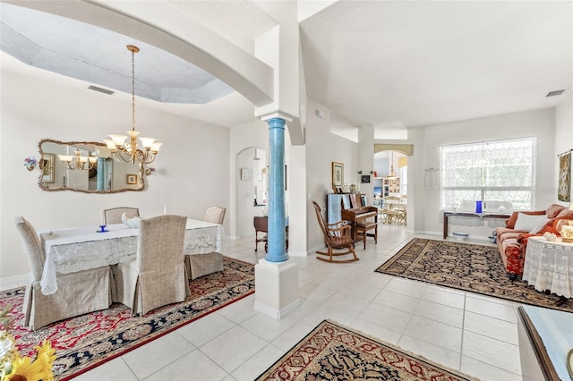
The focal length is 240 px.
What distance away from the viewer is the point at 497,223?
577 centimetres

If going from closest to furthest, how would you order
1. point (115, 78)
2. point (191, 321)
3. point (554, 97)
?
1. point (191, 321)
2. point (115, 78)
3. point (554, 97)

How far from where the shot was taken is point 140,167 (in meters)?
4.58

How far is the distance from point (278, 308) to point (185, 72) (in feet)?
12.4

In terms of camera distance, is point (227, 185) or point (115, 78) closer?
point (115, 78)

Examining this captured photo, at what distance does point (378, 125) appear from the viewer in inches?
272

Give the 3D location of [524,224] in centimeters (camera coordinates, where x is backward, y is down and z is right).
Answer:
(-447, 65, 446)

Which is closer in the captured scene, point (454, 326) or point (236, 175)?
point (454, 326)

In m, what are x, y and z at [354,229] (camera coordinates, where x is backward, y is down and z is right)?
(-5.30, 0.87, 1.52)

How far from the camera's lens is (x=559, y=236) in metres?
3.11

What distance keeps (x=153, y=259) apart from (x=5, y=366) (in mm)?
2018

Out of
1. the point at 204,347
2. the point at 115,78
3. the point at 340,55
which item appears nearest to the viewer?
the point at 204,347

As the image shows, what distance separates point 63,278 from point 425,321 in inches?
146

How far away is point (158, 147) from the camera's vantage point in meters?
3.31

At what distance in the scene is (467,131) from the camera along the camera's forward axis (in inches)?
246

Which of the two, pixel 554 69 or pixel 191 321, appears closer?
pixel 191 321

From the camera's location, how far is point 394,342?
2.09 meters

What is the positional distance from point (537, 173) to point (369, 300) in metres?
5.56

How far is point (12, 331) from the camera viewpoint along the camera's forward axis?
221 cm

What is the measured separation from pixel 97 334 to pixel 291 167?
3572 millimetres

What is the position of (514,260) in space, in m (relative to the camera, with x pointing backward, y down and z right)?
(-3.30, 0.97, 3.15)

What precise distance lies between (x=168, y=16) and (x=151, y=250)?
216cm

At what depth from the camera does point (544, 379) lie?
917mm
